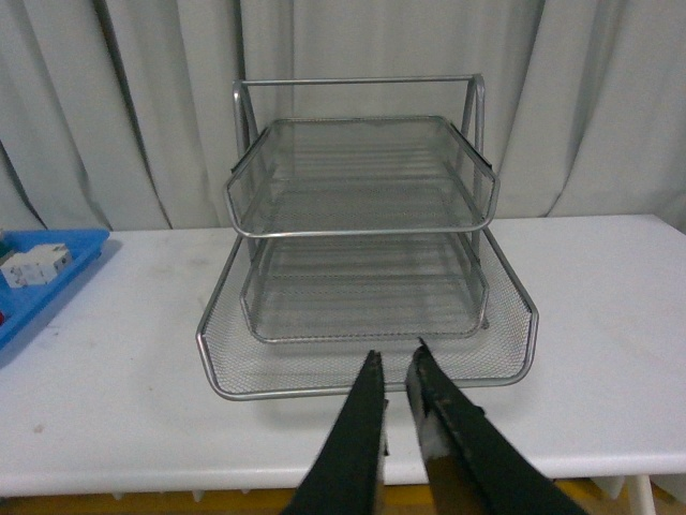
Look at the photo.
Prompt: I'm trying to figure out if the spot at 209,323 or the spot at 502,477 is closer to the camera. Which? Return JSON.
Response: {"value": "spot at 502,477"}

Prompt: Check which of the spot at 161,328 and the spot at 98,265 is farther from the camera. Return JSON.
Response: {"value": "spot at 98,265"}

Prompt: Looking at this photo, what's the depth of the spot at 244,62? Answer in cm. Return JSON.
Response: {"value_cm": 60.8}

Prompt: Determine whether the spot at 122,274 is located at a distance greater than 40 centimetres from the camera. Return JSON.
Response: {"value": true}

Prompt: how about the spot at 567,121, is it farther than 80 centimetres from the camera
Return JSON.
Response: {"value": false}

